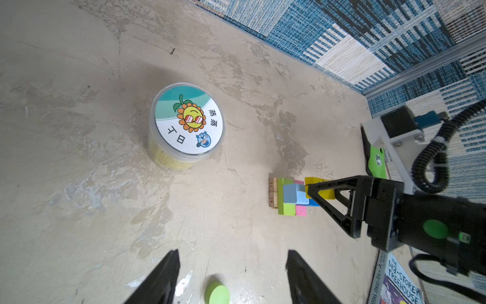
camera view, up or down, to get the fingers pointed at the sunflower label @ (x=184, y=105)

up

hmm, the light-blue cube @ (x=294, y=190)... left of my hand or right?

right

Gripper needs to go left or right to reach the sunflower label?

left

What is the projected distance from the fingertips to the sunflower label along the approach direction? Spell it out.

thirteen centimetres

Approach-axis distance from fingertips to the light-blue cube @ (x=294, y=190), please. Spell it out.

sixteen centimetres

